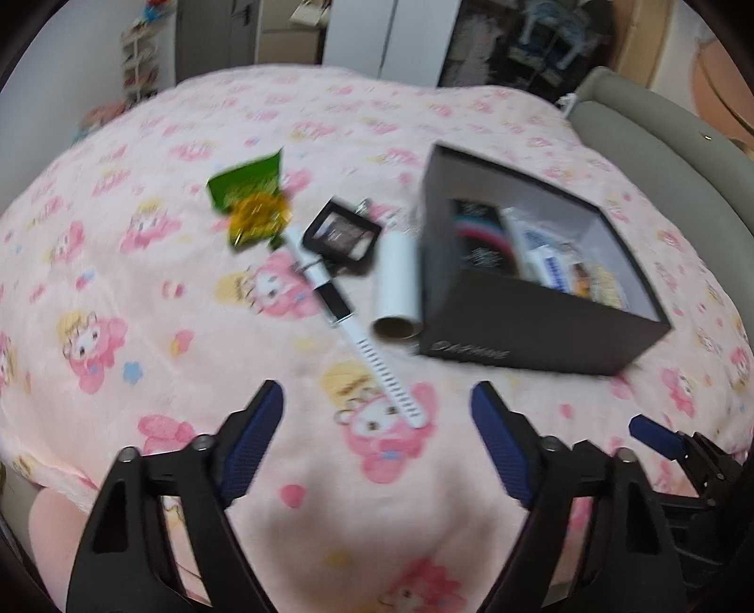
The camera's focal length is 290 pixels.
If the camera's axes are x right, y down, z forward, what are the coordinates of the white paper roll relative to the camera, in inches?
(1.0, 0.1, 9.2)
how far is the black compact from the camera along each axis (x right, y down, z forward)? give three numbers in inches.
(-1.3, -2.9, 11.5)
